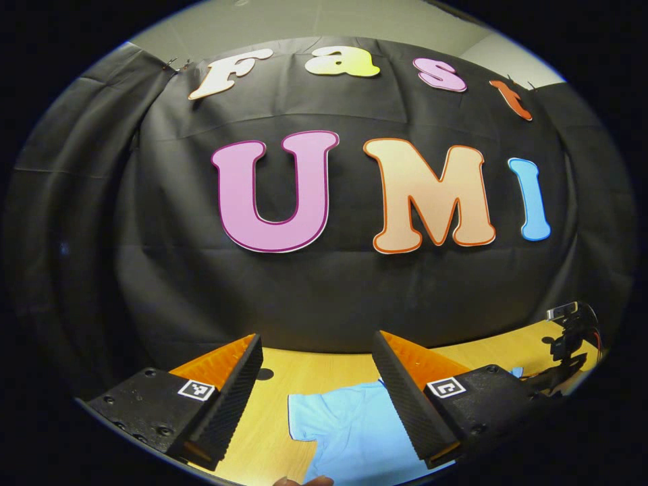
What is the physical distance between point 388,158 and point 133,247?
0.759 meters

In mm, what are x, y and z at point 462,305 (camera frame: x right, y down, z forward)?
(350, 175, 441)

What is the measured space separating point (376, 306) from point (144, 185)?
2.471ft

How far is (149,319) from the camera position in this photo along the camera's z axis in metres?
0.478

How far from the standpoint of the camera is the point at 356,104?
44.0 cm

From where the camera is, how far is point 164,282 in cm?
48.4

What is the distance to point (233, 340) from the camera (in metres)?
0.519

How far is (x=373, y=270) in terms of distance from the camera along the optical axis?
1.512 feet

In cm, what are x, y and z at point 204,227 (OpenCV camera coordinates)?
(-29.0, -4.5, 46.6)

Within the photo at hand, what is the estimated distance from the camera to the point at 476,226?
0.427 m

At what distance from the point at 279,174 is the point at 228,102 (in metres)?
0.342

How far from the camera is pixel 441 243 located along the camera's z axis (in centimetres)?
44.1

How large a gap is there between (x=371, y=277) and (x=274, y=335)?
301 millimetres

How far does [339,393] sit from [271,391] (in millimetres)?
145

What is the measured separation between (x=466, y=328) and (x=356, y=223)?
1.480ft

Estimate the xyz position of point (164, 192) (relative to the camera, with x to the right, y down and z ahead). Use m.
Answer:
(-0.439, -0.161, 0.462)

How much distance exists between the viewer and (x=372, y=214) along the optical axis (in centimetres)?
44.8

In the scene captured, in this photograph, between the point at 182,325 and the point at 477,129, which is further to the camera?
the point at 182,325

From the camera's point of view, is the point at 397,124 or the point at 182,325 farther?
the point at 182,325

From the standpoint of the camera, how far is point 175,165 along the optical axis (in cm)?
46.0
